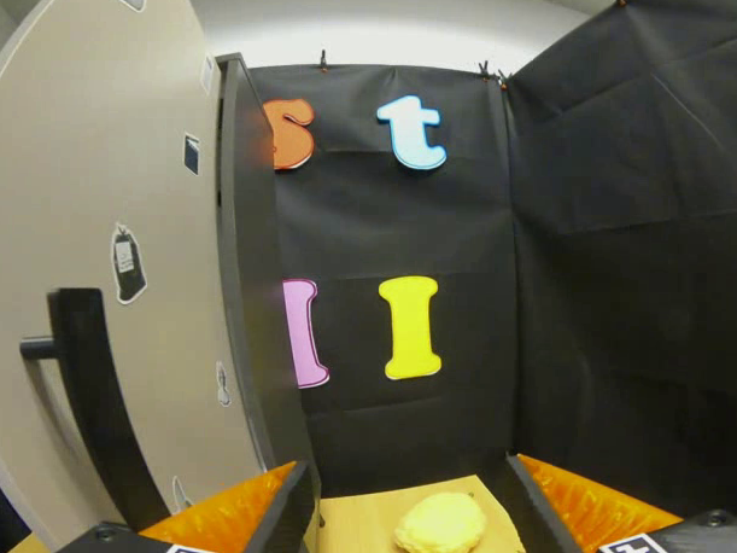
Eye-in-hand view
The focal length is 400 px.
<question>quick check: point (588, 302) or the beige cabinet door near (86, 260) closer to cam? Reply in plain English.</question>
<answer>It's the beige cabinet door near (86, 260).</answer>
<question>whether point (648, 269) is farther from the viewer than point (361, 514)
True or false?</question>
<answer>false</answer>
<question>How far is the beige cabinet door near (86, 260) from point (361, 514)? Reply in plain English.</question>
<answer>roughly 740 mm</answer>
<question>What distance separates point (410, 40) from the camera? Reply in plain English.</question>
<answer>It's roughly 991 mm from the lens.</answer>
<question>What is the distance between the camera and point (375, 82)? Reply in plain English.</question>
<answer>I'd say 933 mm.</answer>
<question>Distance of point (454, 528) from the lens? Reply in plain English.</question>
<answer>About 467 mm from the camera.</answer>
